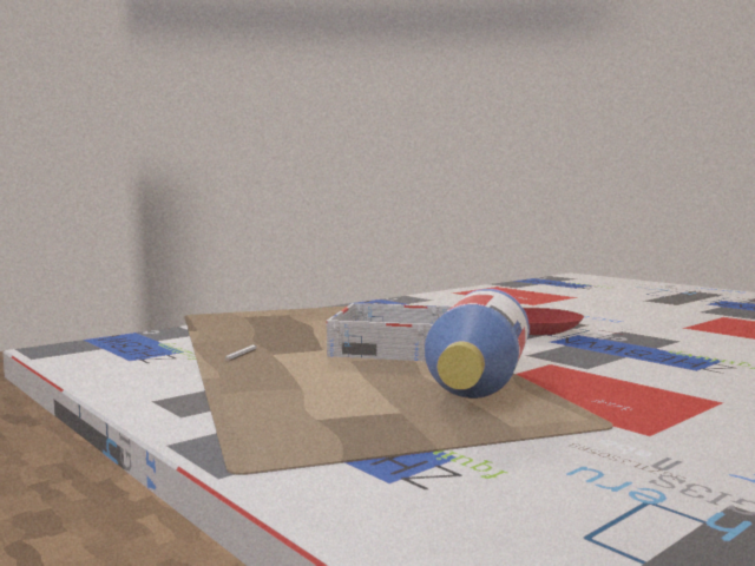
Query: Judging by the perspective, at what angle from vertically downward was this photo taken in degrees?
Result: approx. 82°
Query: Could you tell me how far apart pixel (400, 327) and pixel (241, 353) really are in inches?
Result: approx. 6 inches
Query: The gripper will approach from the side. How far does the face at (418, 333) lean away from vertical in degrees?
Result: approx. 0°
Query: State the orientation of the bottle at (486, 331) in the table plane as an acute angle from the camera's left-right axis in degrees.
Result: approx. 73°
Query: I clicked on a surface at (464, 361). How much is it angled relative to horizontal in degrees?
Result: approx. 90°
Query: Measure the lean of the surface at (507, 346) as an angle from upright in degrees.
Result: approx. 14°
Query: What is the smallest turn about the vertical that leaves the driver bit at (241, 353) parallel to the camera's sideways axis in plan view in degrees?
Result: approx. 70°
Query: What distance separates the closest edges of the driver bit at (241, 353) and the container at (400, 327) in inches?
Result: approx. 3 inches
